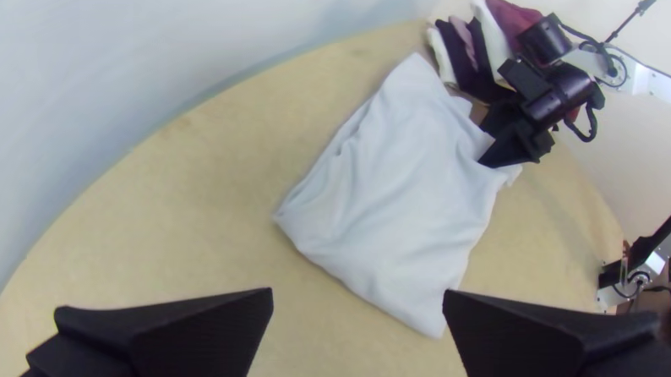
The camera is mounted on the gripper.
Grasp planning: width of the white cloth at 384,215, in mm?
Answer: 204 mm
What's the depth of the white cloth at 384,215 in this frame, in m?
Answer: 0.305 m
